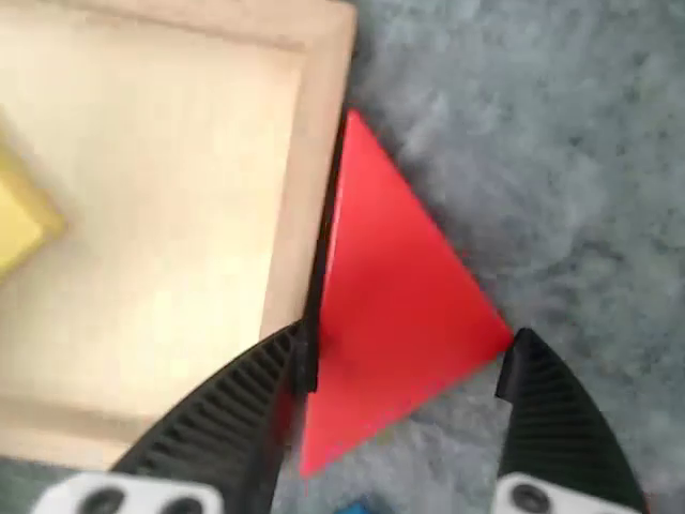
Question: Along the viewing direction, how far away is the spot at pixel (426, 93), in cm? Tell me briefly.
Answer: About 11.2 cm.

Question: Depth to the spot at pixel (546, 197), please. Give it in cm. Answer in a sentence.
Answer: It's roughly 11.6 cm from the lens.

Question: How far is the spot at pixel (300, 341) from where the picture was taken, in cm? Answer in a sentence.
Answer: The spot at pixel (300, 341) sits about 11.1 cm away.

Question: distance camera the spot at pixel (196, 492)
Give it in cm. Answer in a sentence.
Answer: It's 7.1 cm away.

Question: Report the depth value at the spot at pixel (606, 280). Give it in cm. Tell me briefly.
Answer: 12.1 cm or so.

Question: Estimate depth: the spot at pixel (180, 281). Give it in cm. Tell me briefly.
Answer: 12.5 cm.

